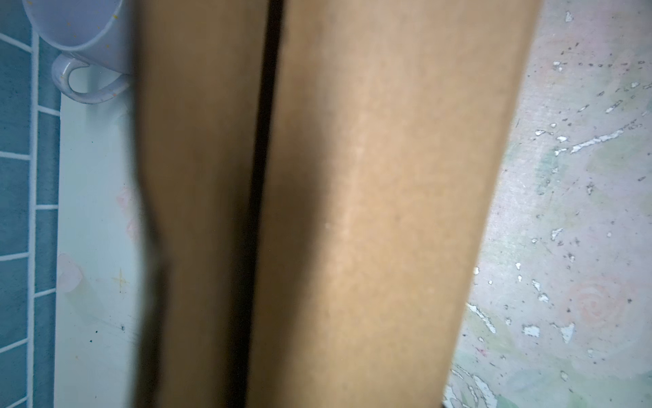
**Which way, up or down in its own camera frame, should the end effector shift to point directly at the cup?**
up

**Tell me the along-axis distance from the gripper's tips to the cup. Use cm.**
15.8

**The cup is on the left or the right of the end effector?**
left

